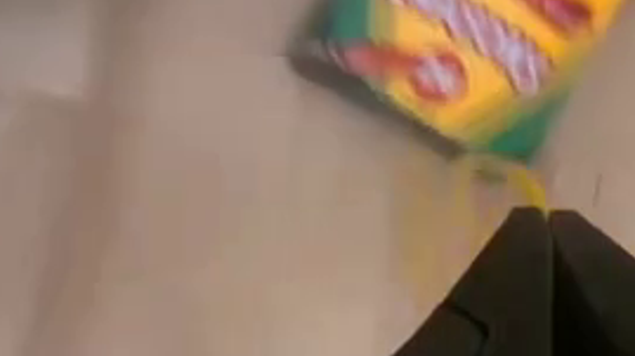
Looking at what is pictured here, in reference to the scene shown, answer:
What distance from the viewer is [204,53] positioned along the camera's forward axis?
0.23 meters

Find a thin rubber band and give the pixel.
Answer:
[452, 203]

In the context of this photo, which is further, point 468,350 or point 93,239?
point 93,239

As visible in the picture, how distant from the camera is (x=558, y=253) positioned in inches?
3.35

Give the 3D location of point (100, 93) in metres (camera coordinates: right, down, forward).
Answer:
(-0.058, -0.024, 0.229)

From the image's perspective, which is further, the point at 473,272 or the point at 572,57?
the point at 572,57

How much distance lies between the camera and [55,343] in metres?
0.23

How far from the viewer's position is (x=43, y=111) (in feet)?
0.75

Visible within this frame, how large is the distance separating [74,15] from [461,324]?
0.19 metres

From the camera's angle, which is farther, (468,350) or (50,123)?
(50,123)

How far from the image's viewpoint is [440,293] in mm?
239

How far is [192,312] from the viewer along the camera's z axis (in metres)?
0.23

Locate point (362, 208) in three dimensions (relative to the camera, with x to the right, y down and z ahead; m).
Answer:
(0.014, 0.009, 0.236)

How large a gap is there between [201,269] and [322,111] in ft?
0.19

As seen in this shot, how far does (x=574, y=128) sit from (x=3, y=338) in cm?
17.6

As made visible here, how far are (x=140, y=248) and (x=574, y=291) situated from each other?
170 mm

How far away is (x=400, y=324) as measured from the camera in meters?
0.24

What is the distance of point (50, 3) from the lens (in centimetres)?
22.7
